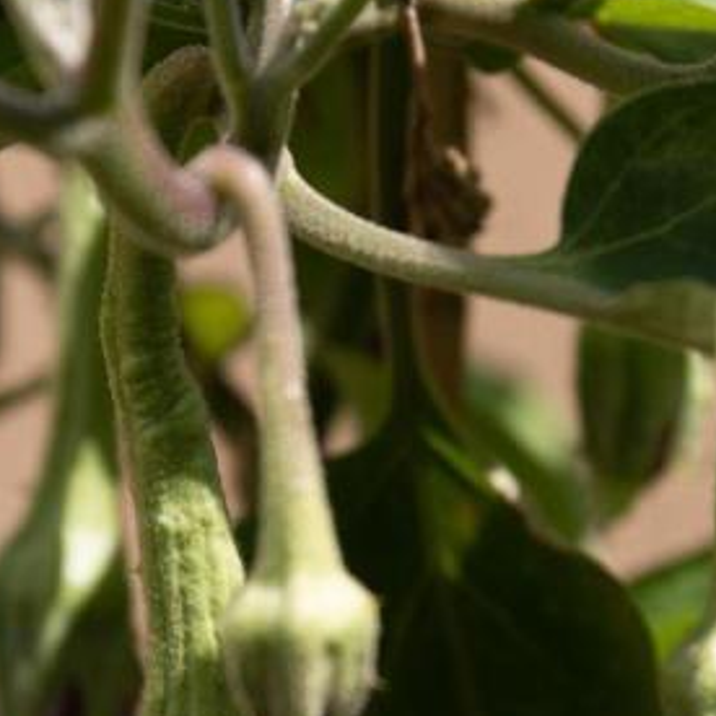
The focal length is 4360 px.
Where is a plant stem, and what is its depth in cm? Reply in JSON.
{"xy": [281, 377], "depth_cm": 54.9}
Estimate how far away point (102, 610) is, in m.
0.87
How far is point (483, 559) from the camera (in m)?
0.83
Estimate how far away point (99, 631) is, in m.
0.86
